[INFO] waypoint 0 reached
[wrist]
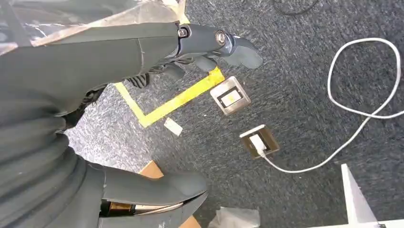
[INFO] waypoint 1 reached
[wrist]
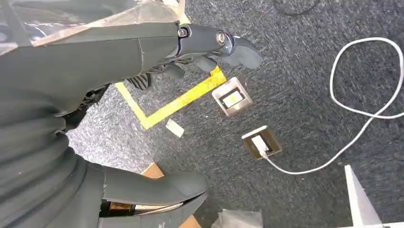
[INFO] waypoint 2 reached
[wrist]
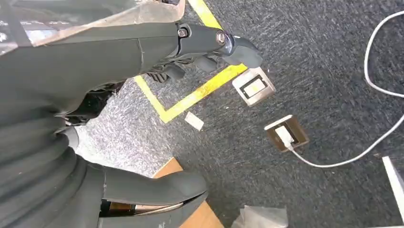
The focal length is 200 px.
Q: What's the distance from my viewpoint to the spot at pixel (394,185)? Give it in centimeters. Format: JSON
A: {"result_cm": 45.4}
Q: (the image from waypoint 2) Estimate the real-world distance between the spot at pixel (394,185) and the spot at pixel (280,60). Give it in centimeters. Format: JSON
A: {"result_cm": 42.4}
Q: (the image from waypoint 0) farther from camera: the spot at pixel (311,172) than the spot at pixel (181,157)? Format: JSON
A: {"result": false}
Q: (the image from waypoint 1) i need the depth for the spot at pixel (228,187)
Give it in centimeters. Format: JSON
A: {"result_cm": 92.1}
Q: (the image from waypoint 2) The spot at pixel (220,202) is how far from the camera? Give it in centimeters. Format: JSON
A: {"result_cm": 102.1}
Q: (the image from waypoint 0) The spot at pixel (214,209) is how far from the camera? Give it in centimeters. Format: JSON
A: {"result_cm": 102.1}
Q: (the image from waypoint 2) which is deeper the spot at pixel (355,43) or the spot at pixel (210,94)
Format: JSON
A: {"result": "spot at pixel (210,94)"}
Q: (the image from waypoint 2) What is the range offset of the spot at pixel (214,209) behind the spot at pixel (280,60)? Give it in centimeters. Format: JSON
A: {"result_cm": 42.6}
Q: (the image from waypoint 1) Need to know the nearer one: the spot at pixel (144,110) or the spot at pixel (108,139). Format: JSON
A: {"result": "spot at pixel (144,110)"}
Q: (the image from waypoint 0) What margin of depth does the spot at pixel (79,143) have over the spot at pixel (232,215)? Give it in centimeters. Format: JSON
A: {"result_cm": 31.1}
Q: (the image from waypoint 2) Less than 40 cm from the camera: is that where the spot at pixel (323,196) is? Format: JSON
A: {"result": false}
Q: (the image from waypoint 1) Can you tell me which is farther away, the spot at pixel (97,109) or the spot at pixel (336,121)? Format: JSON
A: {"result": "spot at pixel (97,109)"}
